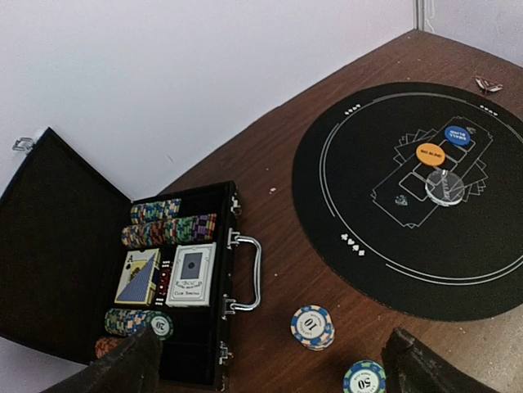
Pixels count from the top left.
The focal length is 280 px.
In the photo, the black case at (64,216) is found to the left of the gripper.
To bring the tool in line with the case handle at (233,306), nudge it left.
The axial distance from the jaws to the case handle at (233,306) is 17.0 cm.
The z-distance from the camera to the black case is 33.0 cm.
